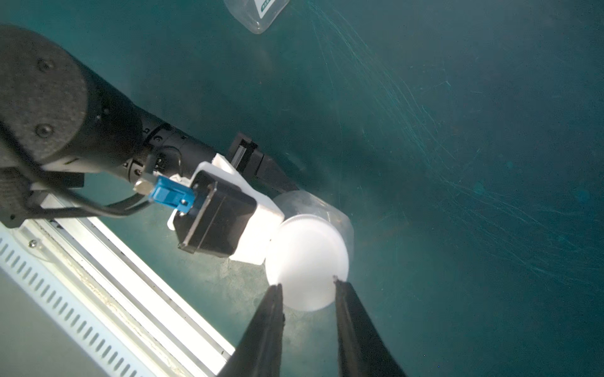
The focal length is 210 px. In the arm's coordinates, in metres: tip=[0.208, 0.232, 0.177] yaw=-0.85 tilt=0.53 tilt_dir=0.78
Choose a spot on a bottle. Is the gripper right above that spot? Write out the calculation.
Bottle: at (256, 13)
Going straight down, the gripper lands at: (307, 229)
Error right in the image ≈ -0.068 m
Error up in the image ≈ 0.261 m
Image right, in the arm's axes = (cos(yaw), sin(yaw)) = (cos(-0.85), sin(-0.85)) = (0.660, -0.751)
Image up, in the arm's axes = (-sin(yaw), cos(yaw)) = (0.751, 0.660)
Move = error right · image right + error up · image up = -0.068 · (0.660, -0.751) + 0.261 · (0.751, 0.660) = (0.151, 0.223) m
Goal = tip + move = (0.208, 0.232) + (0.151, 0.223) = (0.359, 0.455) m
Distance to move = √(0.151² + 0.223²) = 0.269 m
Lined up (within 0.02 m)? 0.269 ≥ 0.02, so no
